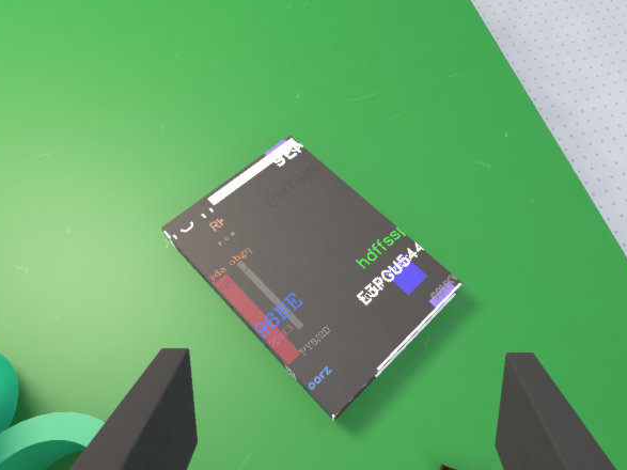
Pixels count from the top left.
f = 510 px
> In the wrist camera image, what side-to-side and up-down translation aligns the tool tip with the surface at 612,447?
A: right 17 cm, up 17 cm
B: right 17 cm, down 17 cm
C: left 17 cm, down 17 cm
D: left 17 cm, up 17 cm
B
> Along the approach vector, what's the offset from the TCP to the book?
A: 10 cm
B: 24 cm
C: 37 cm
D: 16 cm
B
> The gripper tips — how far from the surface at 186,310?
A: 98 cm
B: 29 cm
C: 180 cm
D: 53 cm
B
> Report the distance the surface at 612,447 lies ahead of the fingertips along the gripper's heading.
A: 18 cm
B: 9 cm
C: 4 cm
A
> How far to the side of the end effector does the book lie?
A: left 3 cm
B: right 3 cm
A
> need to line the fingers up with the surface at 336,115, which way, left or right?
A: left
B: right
A
